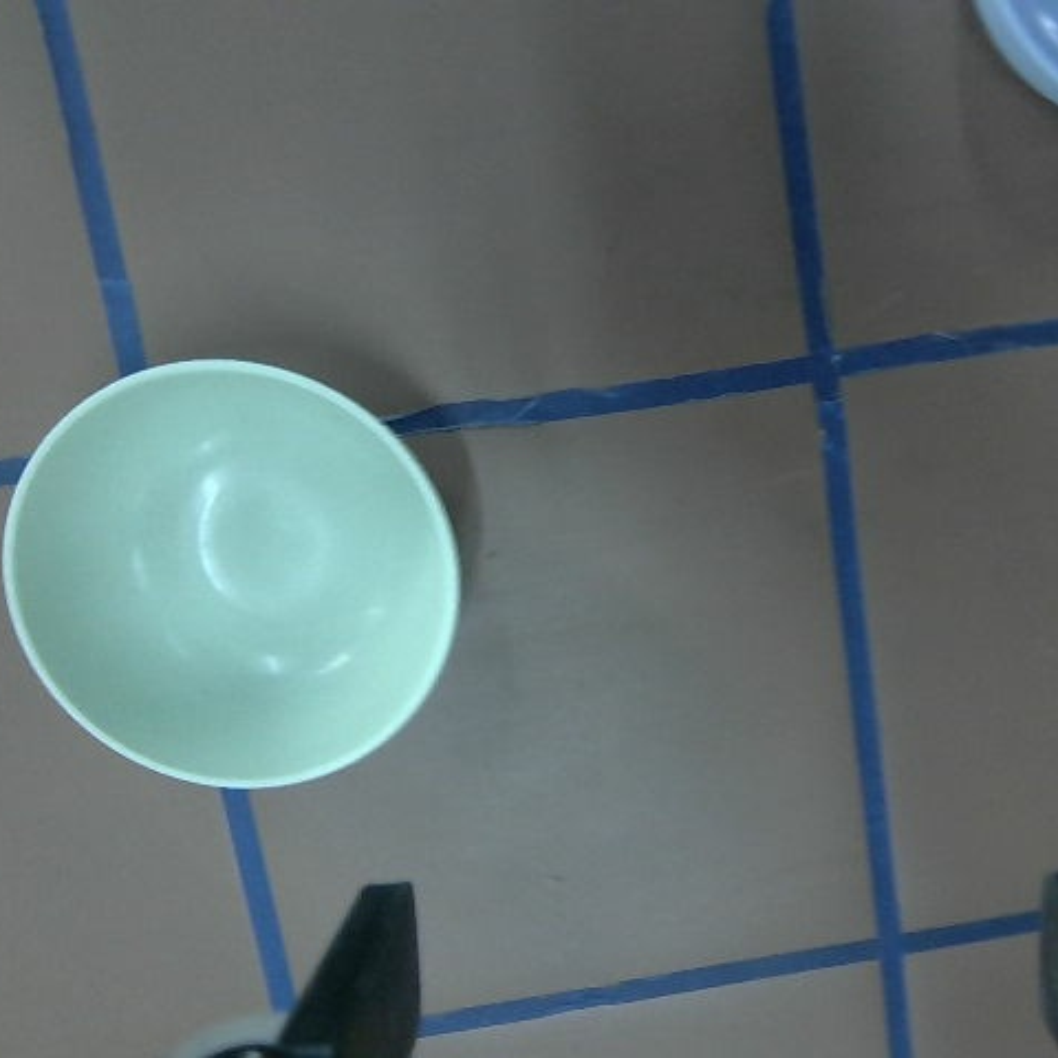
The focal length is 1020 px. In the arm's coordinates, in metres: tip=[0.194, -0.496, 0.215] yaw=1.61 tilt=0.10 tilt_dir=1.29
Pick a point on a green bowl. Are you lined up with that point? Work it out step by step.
Green bowl: pixel (232, 571)
Going straight down, the gripper lands at: (625, 601)
Error right in the image ≈ -0.138 m
Error up in the image ≈ 0.018 m
Image right, in the arm's axes = (cos(yaw), sin(yaw)) = (cos(1.61), sin(1.61)) = (-0.039, 0.999)
Image up, in the arm's axes = (-sin(yaw), cos(yaw)) = (-0.999, -0.039)
Move = error right × image right + error up × image up = -0.138 × (-0.039, 0.999) + 0.018 × (-0.999, -0.039) = (-0.013, -0.139) m
New position = tip + move = (0.194, -0.496) + (-0.013, -0.139) = (0.181, -0.635) m
Distance to move = √((-0.013)² + (-0.139)²) = 0.140 m
Lined up (within 0.02 m)? 0.140 ≥ 0.02, so no
